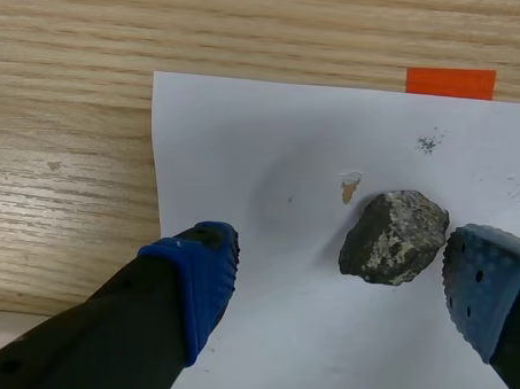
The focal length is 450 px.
### Ignore everything else; how wide is the dark grey mineral at column 397, row 235? [inches] Digits only.
0.8

### whats closer to the camera the dark grey mineral at column 397, row 235 or the paper at column 336, row 388
dark grey mineral

### From the dark grey mineral at column 397, row 235, how far is the paper at column 336, row 388? [inches] Digits only.
2.8

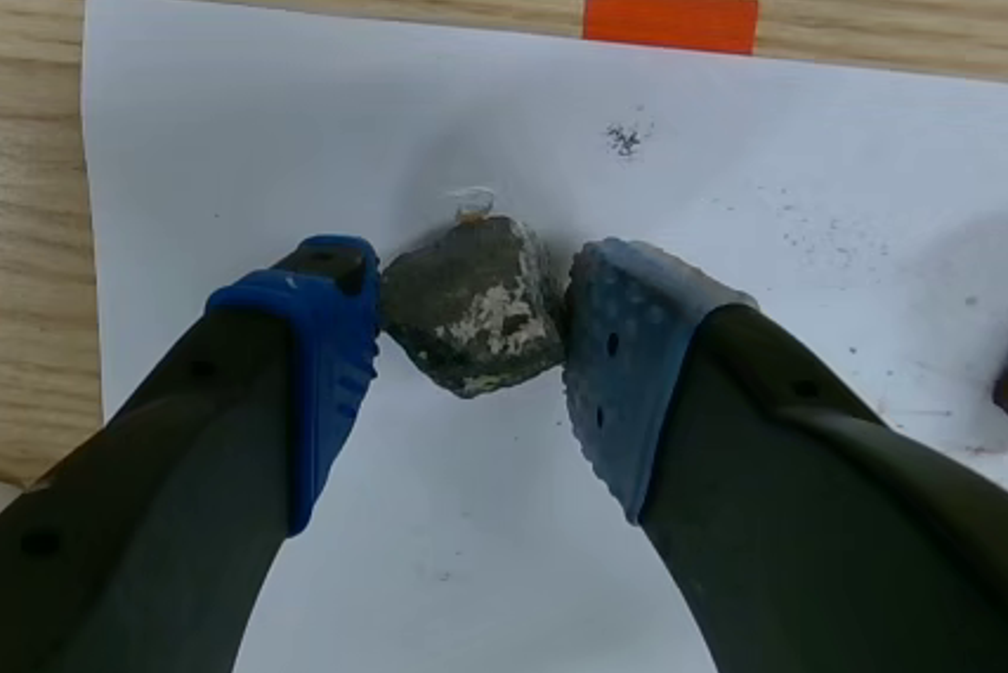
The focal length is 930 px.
### whats closer to the camera the dark grey mineral at column 473, row 301 or the paper at column 473, row 643
dark grey mineral

### From the paper at column 473, row 643, how far is the dark grey mineral at column 473, row 301? [inches] Digits only.
2.5

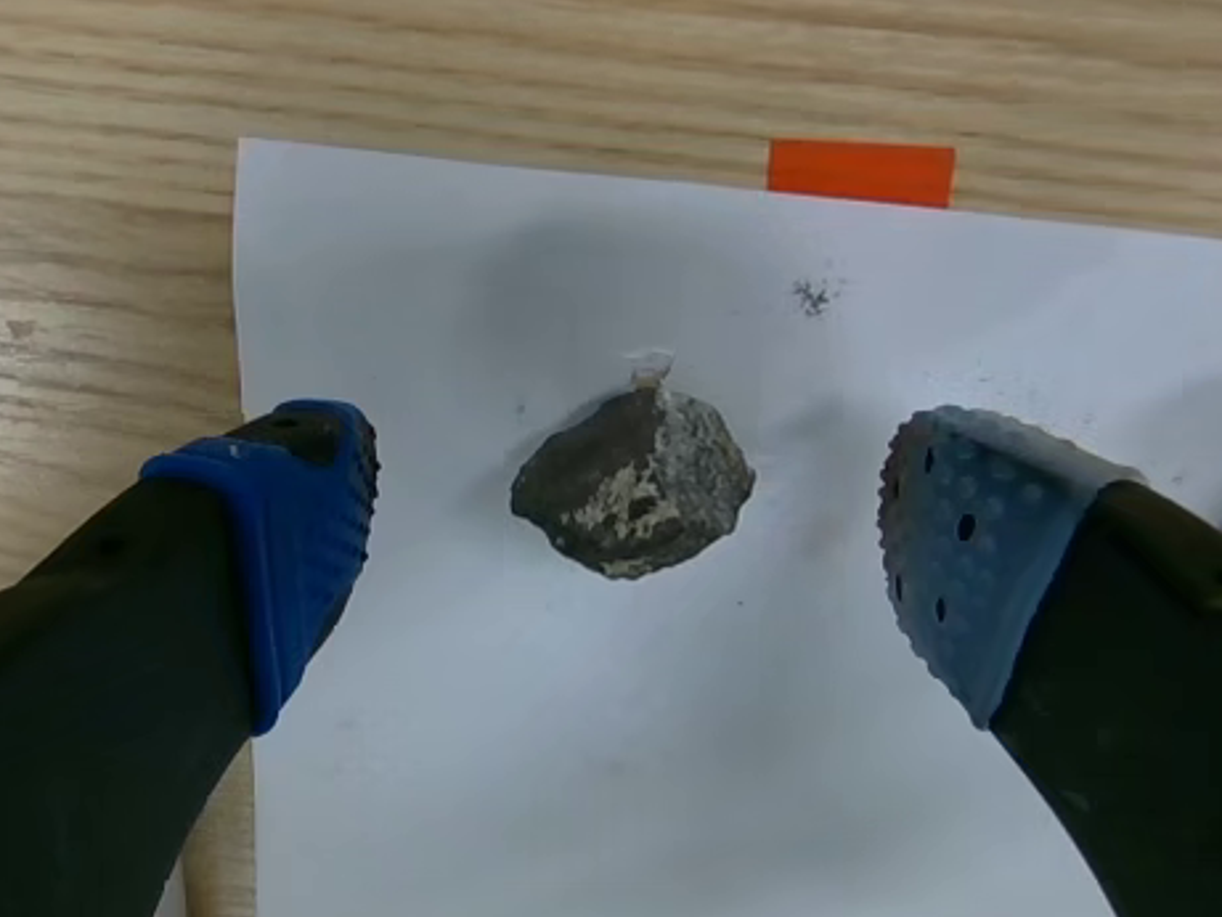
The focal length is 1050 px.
### whats closer to the camera the white paper at column 677, row 809 or the dark grey mineral at column 629, row 491
dark grey mineral

### From the white paper at column 677, row 809, how far is the dark grey mineral at column 629, row 491? [inches] Digits only.
2.4

